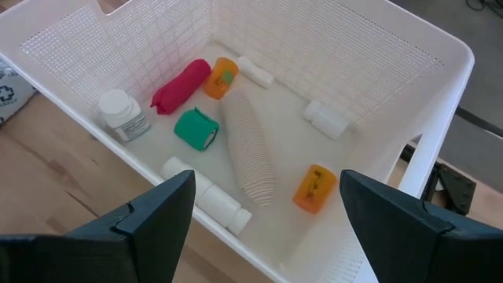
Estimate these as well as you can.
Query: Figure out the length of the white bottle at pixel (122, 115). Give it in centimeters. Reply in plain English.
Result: Roughly 7.8 centimetres at its longest.
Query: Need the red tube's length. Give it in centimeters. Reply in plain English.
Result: 11.6 centimetres.
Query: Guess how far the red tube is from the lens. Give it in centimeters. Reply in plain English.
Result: The depth is 41.0 centimetres.
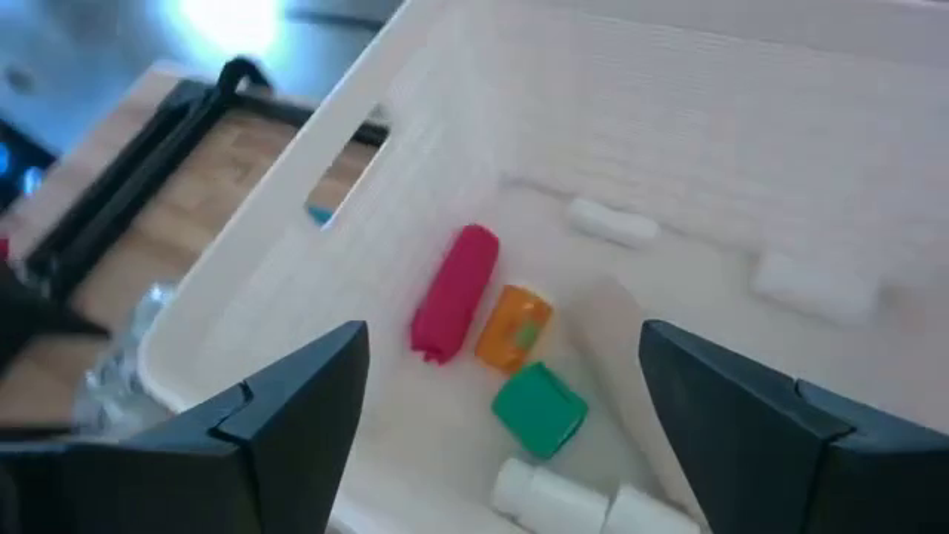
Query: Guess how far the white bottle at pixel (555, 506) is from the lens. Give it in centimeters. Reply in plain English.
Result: The depth is 30.9 centimetres.
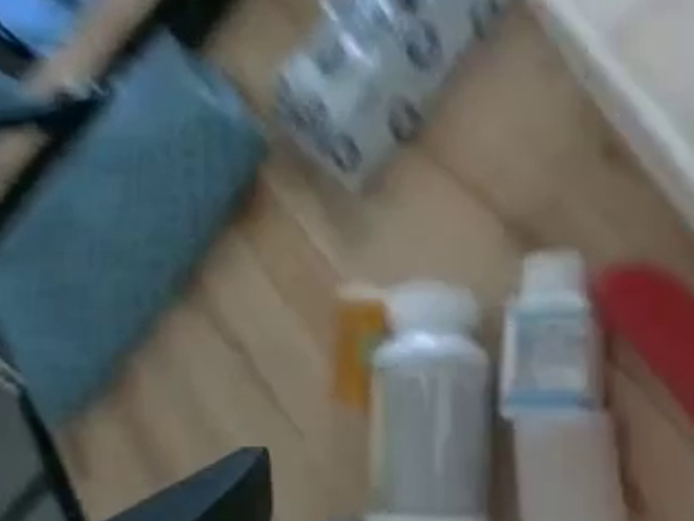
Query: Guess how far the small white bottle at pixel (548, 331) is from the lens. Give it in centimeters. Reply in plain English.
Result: The depth is 36.2 centimetres.
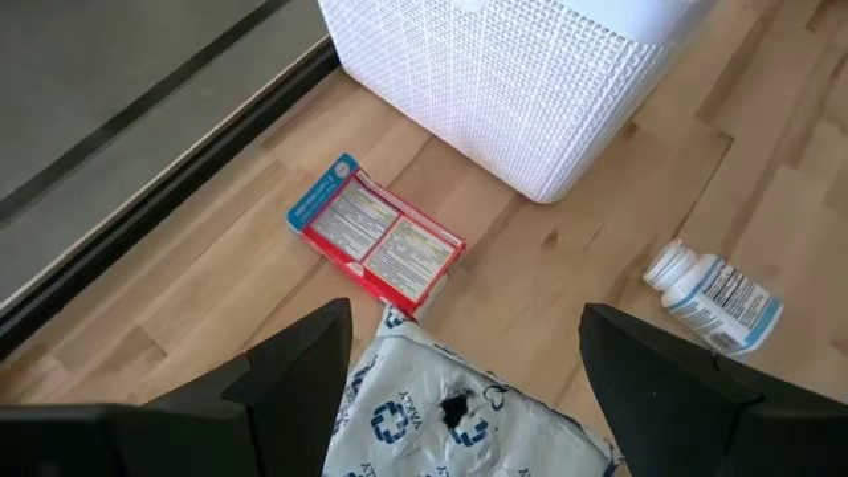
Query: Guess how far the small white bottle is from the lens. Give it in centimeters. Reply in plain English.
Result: The depth is 30.5 centimetres.
